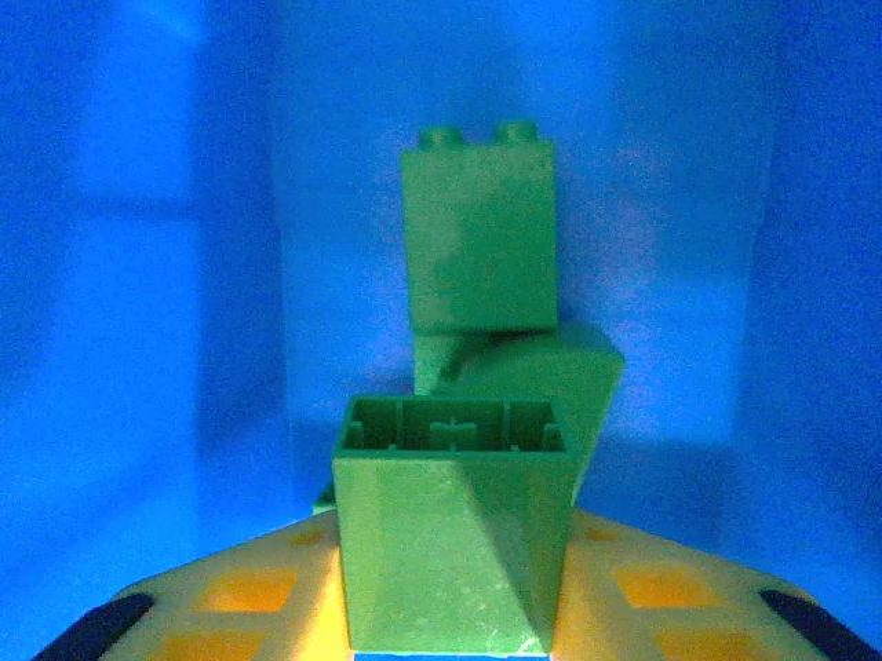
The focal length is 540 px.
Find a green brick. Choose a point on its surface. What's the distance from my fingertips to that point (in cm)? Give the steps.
Where the fingertips would meet: at (451, 536), depth: about 9.3 cm
Green brick: at (455, 485), depth: about 6.9 cm
Forward = object depth - fingertip depth = 6.9 - 9.3 = -2.4 cm
Right of the fingertips: about 0.0 cm
Down from the fingertips: about -1.5 cm
Distance = sqrt(forward^2 + right^2 + down^2) = sqrt((-2.4)^2 + 0.0^2 + (-1.5)^2) = 2.8 cm
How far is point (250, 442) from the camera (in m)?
0.141
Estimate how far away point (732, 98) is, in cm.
12.9
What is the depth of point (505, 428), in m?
0.079
